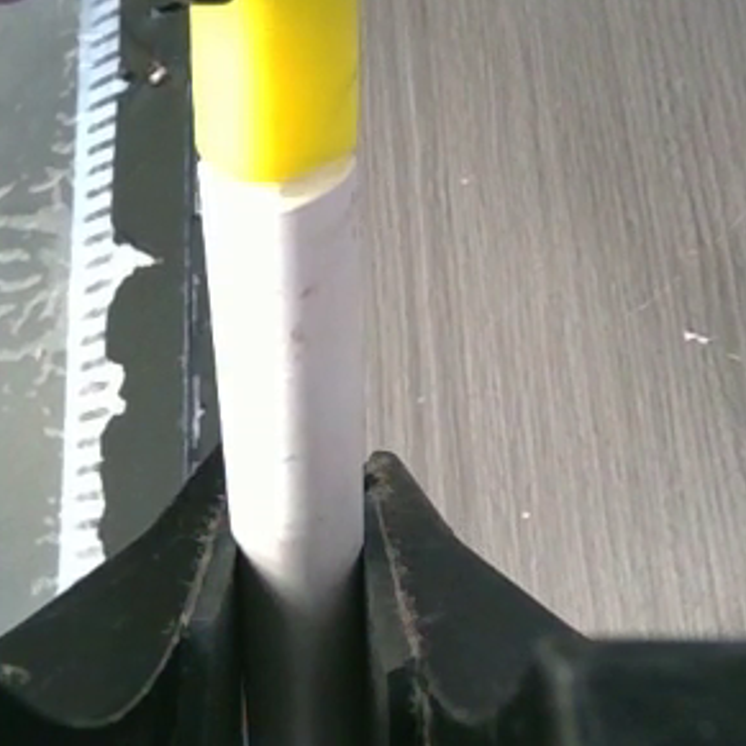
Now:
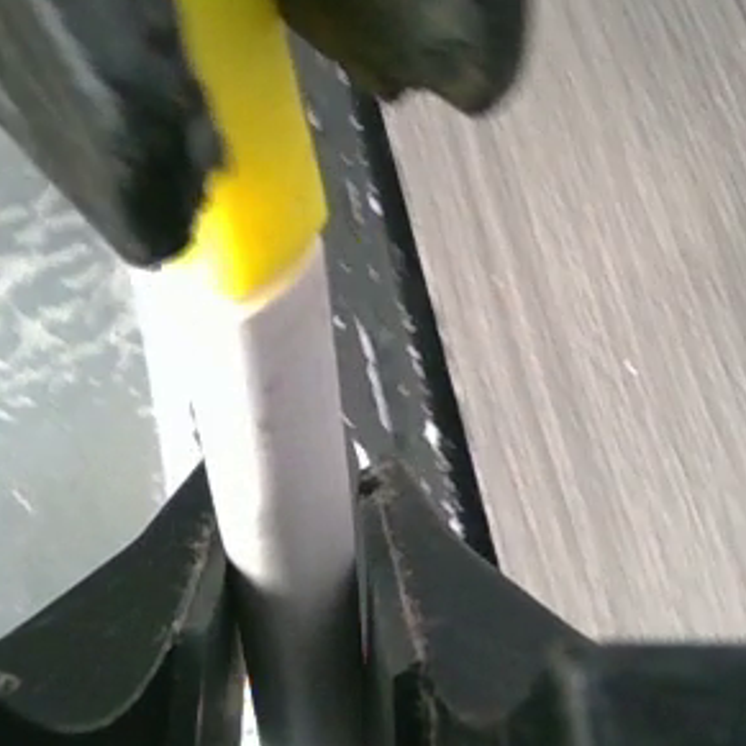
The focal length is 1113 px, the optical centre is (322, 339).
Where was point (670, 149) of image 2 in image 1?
[604, 325]
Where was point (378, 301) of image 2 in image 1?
hidden
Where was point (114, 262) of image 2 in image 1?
[52, 278]
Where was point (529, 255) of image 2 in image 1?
[455, 385]
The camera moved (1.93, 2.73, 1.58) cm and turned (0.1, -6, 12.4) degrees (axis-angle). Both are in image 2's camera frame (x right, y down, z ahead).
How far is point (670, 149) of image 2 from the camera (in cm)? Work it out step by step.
In image 1: (604, 325)
Lens distortion: small
With the camera's turn undone = (604, 325) rotated by (-0.1, 6, -12.4) degrees = (721, 251)
Shift in y = 251 - 149 = 102 px
Pixels from centre = 251 - 339 = -88 px
Depth = (focal length * move down - pixels from centre * move ahead) / shift = (1113 * 2.73 - (-88) * 1.58) / 102 = (3038.49 - (-139.04)) / 102 = 3177.53 / 102 = 31.2 cm
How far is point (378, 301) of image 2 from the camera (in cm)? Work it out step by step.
In image 1: hidden, so can't triangulate
Depth by eye: about 37.2 cm
